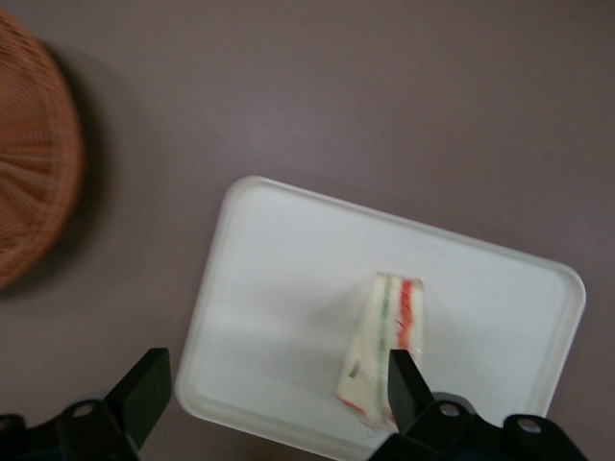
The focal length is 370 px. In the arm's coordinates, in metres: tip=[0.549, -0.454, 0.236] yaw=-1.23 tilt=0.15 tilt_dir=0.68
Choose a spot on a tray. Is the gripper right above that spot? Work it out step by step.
Tray: pixel (298, 254)
Going straight down, the gripper lands at: (308, 279)
Gap right in the picture ≈ -0.010 m
Gap up in the picture ≈ 0.026 m
Picture right, in the arm's axes = (cos(yaw), sin(yaw)) = (cos(-1.23), sin(-1.23)) = (0.334, -0.942)
Picture up, in the arm's axes = (-sin(yaw), cos(yaw)) = (0.942, 0.334)
Move = gap right × picture right + gap up × picture up = -0.010 × (0.334, -0.942) + 0.026 × (0.942, 0.334) = (0.021, 0.018) m
Goal = tip + move = (0.549, -0.454) + (0.021, 0.018) = (0.570, -0.436) m
Length of the move = √(0.021² + 0.018²) = 0.028 m
Lined up (within 0.02 m)? 0.028 ≥ 0.02, so no
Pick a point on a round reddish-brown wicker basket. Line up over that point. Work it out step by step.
Round reddish-brown wicker basket: pixel (39, 125)
Going straight down, the gripper lands at: (308, 279)
Gap right in the picture ≈ -0.272 m
Gap up in the picture ≈ 0.163 m
Picture right, in the arm's axes = (cos(yaw), sin(yaw)) = (cos(-1.23), sin(-1.23)) = (0.334, -0.942)
Picture up, in the arm's axes = (-sin(yaw), cos(yaw)) = (0.942, 0.334)
Move = gap right × picture right + gap up × picture up = -0.272 × (0.334, -0.942) + 0.163 × (0.942, 0.334) = (0.063, 0.311) m
Goal = tip + move = (0.549, -0.454) + (0.063, 0.311) = (0.612, -0.143) m
Length of the move = √(0.063² + 0.311²) = 0.317 m
Lined up before moving (within 0.02 m)? 0.317 ≥ 0.02, so no
